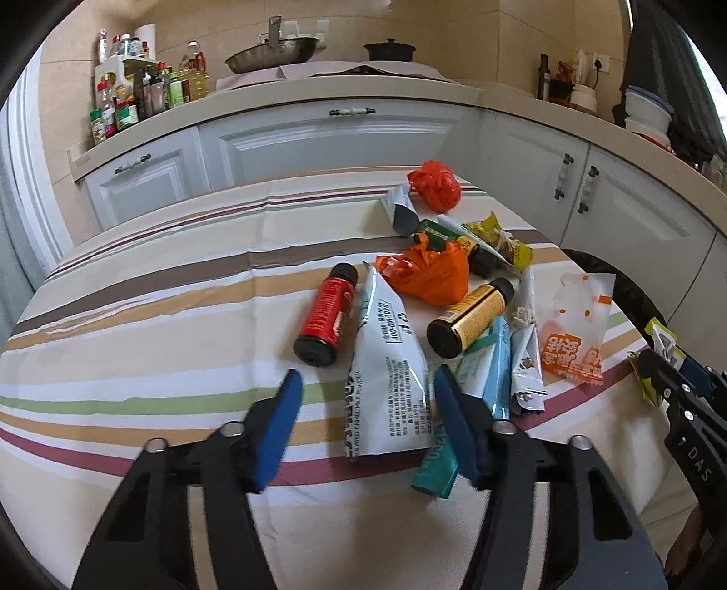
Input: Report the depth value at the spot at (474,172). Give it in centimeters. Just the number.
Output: 81
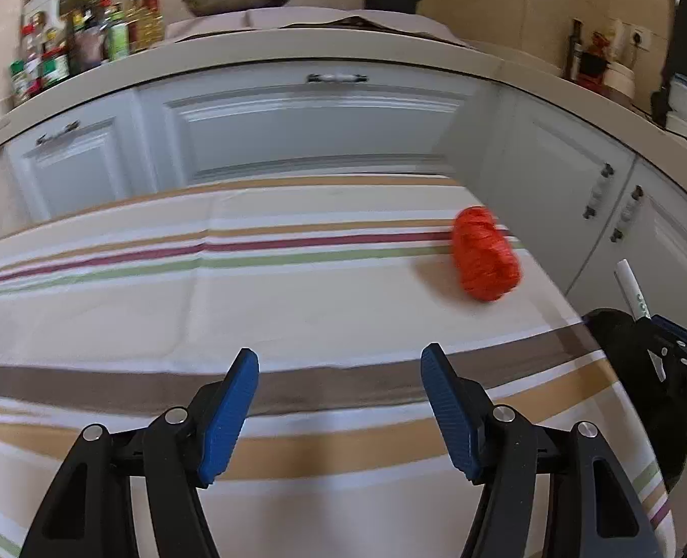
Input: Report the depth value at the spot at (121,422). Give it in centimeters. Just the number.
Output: 13
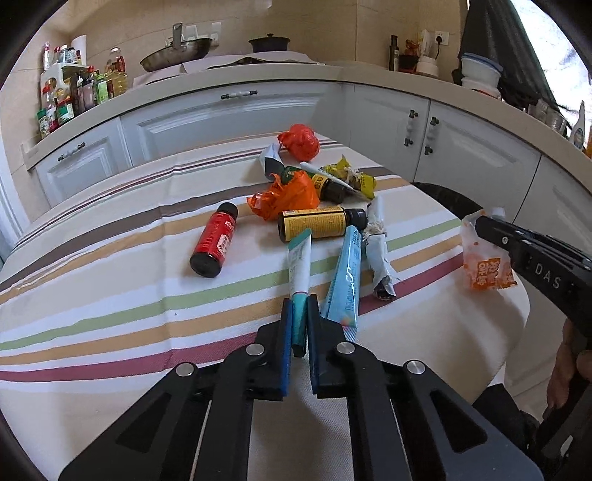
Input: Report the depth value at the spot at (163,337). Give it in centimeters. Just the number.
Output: 12
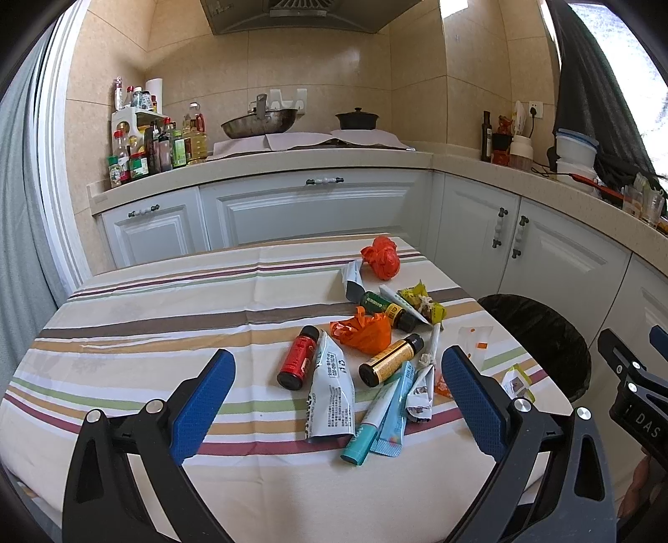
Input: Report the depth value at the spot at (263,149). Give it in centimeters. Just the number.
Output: 74
